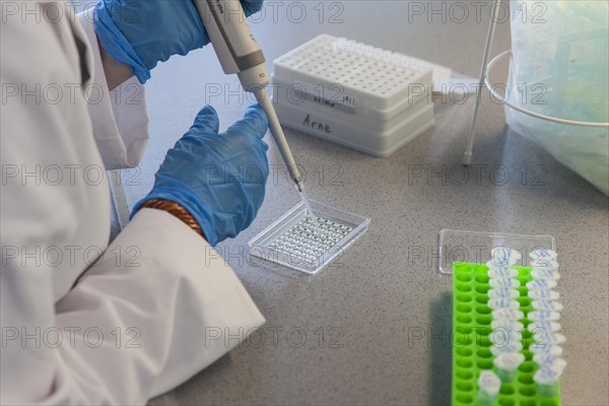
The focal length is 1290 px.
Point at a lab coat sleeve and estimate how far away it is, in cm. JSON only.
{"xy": [153, 313], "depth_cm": 131.1}
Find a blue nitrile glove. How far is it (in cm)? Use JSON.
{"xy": [216, 174], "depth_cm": 142.0}
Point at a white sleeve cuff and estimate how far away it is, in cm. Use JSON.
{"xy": [114, 110], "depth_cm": 159.2}
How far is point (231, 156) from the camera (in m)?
1.440
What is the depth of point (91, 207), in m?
1.332
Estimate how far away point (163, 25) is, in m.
1.450
